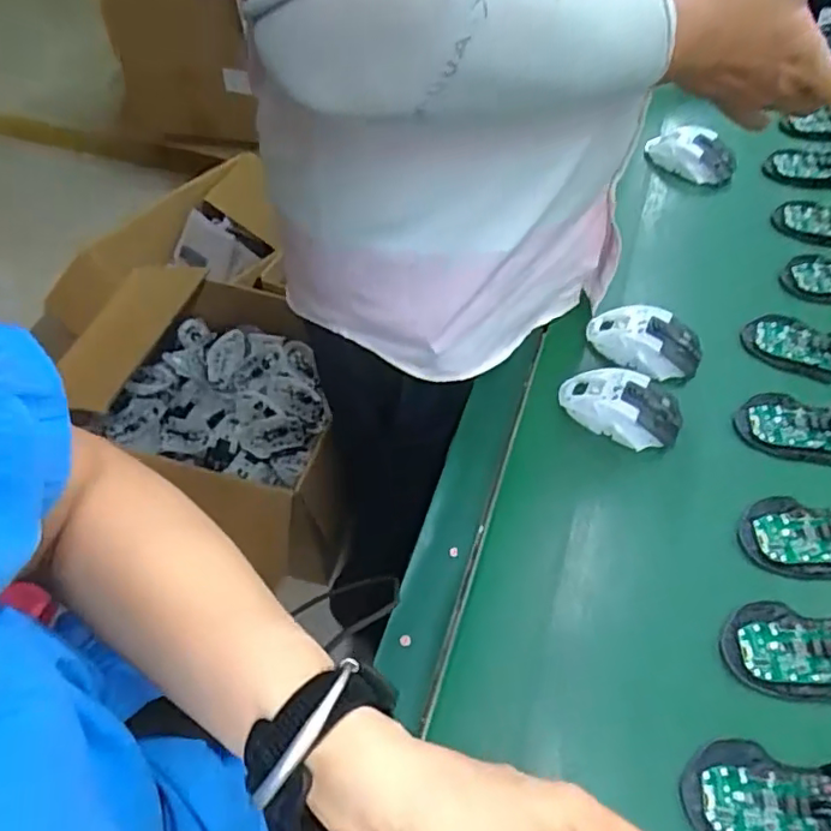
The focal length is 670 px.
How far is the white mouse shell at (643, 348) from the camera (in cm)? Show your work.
Edges: (589, 321), (699, 363)
True span ≈ 12.3 cm
Span in the image = √((699 - 589)² + (363 - 321)²) = 118 px
Distance = focal length · true span / span in the image = 670 · 12.3 / 118 = 69.8 cm
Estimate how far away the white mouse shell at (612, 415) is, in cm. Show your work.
Edges: (560, 386), (676, 437)
True span ≈ 12.5 cm
Span in the image = √((676 - 560)² + (437 - 386)²) = 127 px
Distance = focal length · true span / span in the image = 670 · 12.5 / 127 = 65.9 cm
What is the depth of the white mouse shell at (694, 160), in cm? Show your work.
Edges: (648, 140), (731, 178)
True span ≈ 12.1 cm
Span in the image = √((731 - 648)² + (178 - 140)²) = 91 px
Distance = focal length · true span / span in the image = 670 · 12.1 / 91 = 89.1 cm
